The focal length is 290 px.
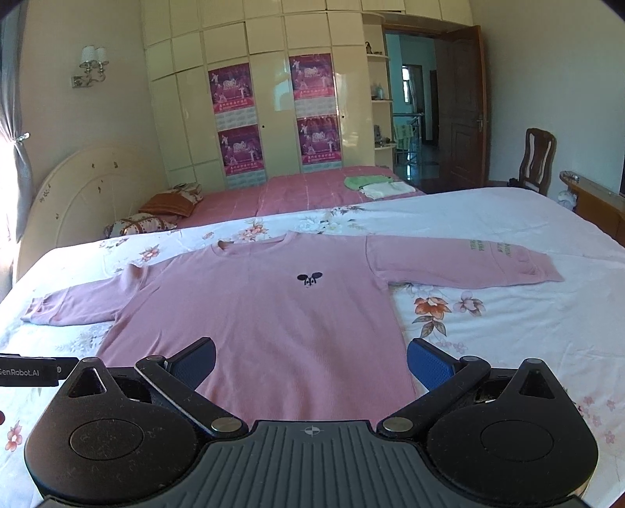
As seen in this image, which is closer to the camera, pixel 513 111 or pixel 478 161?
pixel 513 111

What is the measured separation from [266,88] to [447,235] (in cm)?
239.6

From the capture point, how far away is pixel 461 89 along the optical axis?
2480 mm

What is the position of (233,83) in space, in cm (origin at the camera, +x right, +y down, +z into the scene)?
(-72.3, -168.4, 217.9)

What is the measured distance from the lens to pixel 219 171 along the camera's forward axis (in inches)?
101.99

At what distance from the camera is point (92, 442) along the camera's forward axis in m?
0.040

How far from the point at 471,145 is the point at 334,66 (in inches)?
66.55

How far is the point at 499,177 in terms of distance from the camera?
248.3 cm

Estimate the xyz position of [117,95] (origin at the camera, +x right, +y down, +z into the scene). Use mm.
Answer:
(-1503, -1332, 1557)

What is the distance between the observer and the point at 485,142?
8.035ft

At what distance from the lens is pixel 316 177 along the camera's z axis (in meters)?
2.048

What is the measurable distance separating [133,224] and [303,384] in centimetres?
153.7

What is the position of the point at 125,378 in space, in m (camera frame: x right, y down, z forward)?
(-0.058, 0.034, 0.072)

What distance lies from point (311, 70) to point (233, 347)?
264.2 cm

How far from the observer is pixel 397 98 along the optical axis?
3.889m

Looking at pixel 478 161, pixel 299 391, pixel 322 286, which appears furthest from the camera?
pixel 478 161

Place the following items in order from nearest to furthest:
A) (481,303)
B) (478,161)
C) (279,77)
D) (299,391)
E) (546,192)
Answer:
(299,391) → (481,303) → (546,192) → (279,77) → (478,161)

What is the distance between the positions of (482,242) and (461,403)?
22.35 inches

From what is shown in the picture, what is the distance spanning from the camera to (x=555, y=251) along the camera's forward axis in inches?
18.34

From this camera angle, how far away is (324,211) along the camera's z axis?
75.9cm

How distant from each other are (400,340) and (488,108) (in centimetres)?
312.4

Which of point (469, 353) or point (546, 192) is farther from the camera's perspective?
point (546, 192)

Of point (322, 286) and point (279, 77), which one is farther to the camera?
point (279, 77)
